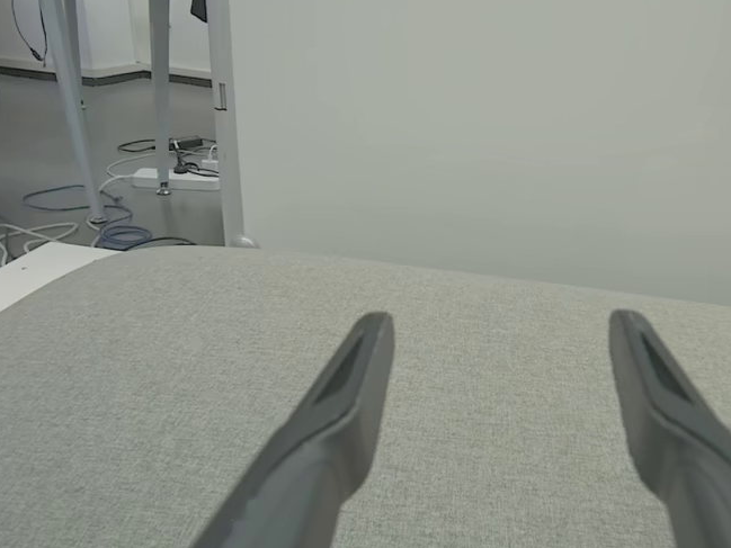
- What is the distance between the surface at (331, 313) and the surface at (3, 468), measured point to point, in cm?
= 21.4
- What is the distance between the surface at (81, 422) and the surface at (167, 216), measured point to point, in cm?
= 132.8
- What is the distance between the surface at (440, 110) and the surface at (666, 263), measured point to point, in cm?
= 36.9
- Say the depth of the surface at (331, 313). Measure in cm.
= 43.7
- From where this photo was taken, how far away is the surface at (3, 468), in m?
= 0.307
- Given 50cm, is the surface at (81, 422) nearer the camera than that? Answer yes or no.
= yes
